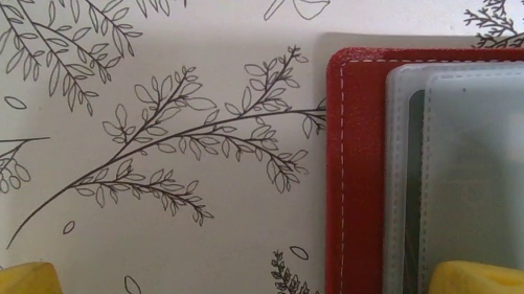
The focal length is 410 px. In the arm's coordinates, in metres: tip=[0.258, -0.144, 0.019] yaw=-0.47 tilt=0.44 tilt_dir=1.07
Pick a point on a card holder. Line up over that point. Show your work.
Card holder: pixel (504, 149)
Going straight down, the gripper lands at: (260, 266)
Offset right in the image ≈ 0.053 m
Offset up in the image ≈ 0.030 m
Image right, in the arm's axes = (cos(yaw), sin(yaw)) = (cos(-0.47), sin(-0.47)) = (0.892, -0.453)
Image up, in the arm's axes = (-sin(yaw), cos(yaw)) = (0.453, 0.892)
Move = offset right · image right + offset up · image up = 0.053 · (0.892, -0.453) + 0.030 · (0.453, 0.892) = (0.061, 0.003) m
Target = tip + move = (0.258, -0.144) + (0.061, 0.003) = (0.319, -0.141) m
Length of the move = √(0.061² + 0.003²) = 0.061 m
Lined up before the move (within 0.02 m)? 0.061 ≥ 0.02, so no
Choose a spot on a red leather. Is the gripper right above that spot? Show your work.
Red leather: pixel (358, 71)
Going straight down, the gripper lands at: (260, 266)
Offset right in the image ≈ 0.023 m
Offset up in the image ≈ 0.048 m
Image right, in the arm's axes = (cos(yaw), sin(yaw)) = (cos(-0.47), sin(-0.47)) = (0.892, -0.453)
Image up, in the arm's axes = (-sin(yaw), cos(yaw)) = (0.453, 0.892)
Move = offset right · image right + offset up · image up = 0.023 · (0.892, -0.453) + 0.048 · (0.453, 0.892) = (0.042, 0.032) m
Target = tip + move = (0.258, -0.144) + (0.042, 0.032) = (0.300, -0.112) m
Length of the move = √(0.042² + 0.032²) = 0.053 m
Lined up (within 0.02 m)? 0.053 ≥ 0.02, so no
